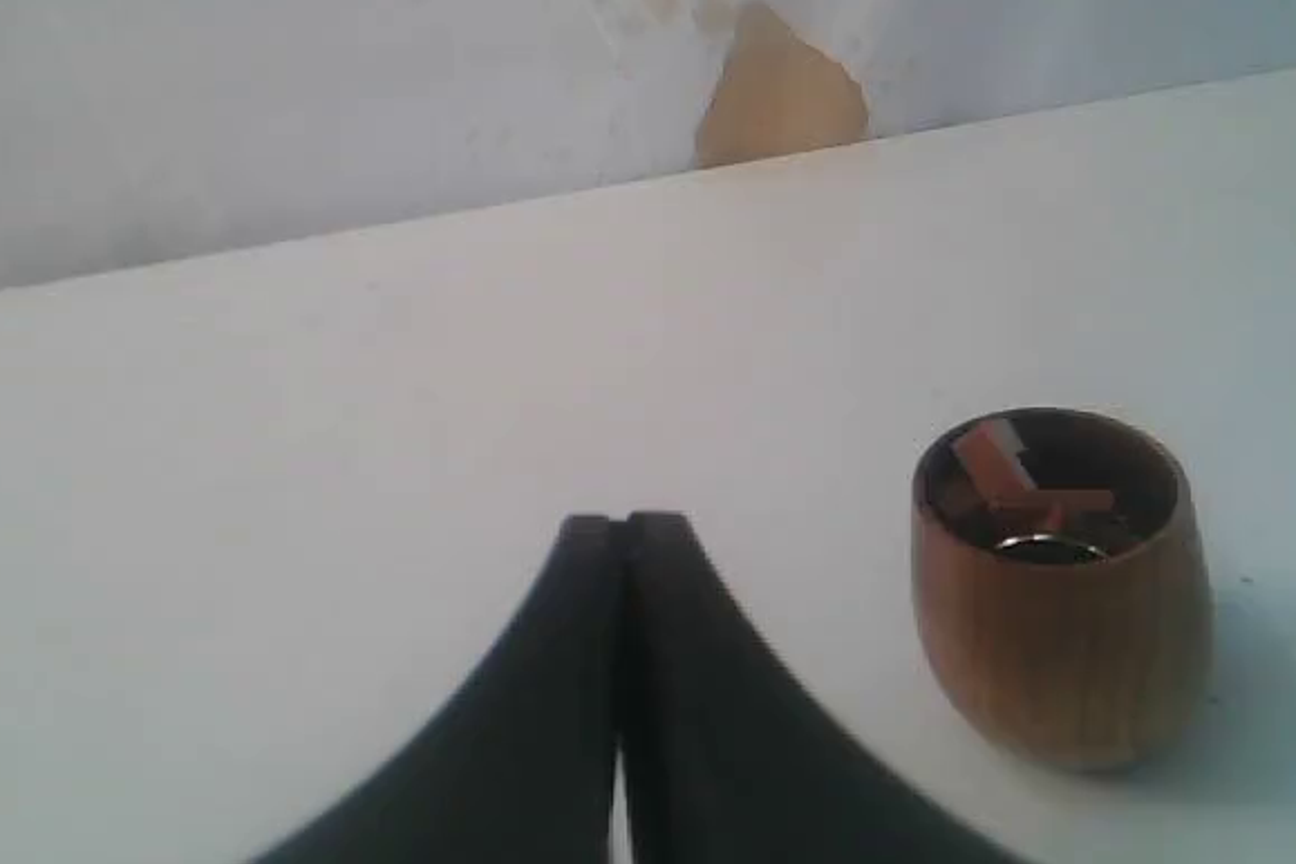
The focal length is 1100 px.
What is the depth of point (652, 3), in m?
0.72
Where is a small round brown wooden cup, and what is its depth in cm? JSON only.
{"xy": [1059, 578], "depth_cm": 26.0}
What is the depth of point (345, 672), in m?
0.39
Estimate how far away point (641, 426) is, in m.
0.48
